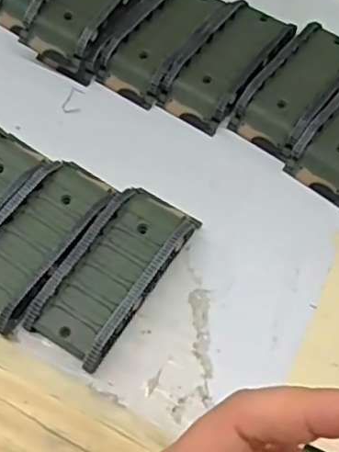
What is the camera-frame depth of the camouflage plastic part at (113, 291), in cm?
32.1
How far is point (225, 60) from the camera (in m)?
0.380
